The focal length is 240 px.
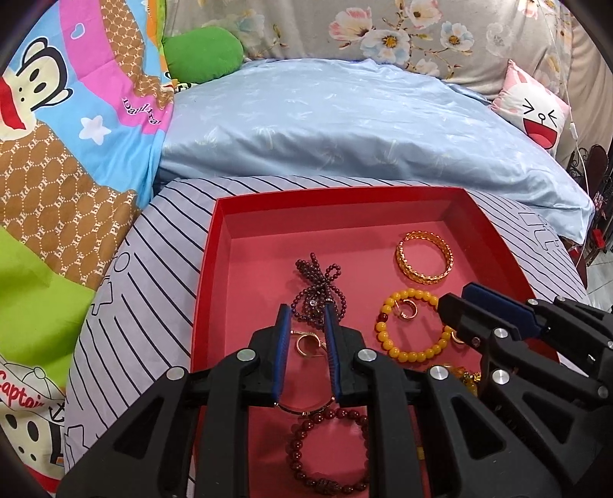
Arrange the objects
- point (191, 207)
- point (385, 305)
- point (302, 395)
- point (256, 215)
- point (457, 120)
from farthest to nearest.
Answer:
point (457, 120)
point (191, 207)
point (256, 215)
point (385, 305)
point (302, 395)

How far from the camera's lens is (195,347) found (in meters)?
0.107

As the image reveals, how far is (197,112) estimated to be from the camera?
1.210ft

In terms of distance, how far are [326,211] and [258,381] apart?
0.161 metres

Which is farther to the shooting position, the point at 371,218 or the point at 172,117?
the point at 172,117

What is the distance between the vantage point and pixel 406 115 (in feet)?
1.229

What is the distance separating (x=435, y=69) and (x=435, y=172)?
91.7 cm

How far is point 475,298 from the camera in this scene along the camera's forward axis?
4.47 inches

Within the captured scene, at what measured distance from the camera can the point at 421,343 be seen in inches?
6.00

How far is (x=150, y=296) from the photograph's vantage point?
0.175 m

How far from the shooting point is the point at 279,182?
27.2cm

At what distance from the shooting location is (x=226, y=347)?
5.95 inches

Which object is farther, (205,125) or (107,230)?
(205,125)

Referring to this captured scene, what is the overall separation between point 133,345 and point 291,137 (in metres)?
0.303

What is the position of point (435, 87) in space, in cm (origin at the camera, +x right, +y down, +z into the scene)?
(48.4, -60.7, 63.5)

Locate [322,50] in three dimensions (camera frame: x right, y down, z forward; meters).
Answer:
(0.064, -0.840, 0.733)

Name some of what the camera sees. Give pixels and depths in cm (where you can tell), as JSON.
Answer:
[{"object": "dark bead string", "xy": [318, 284]}, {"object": "red tray", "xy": [330, 200], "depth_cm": 19.6}, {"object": "yellow bead bracelet", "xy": [412, 354]}, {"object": "small gold hoop", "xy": [307, 344]}]

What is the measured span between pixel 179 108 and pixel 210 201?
34.7 centimetres
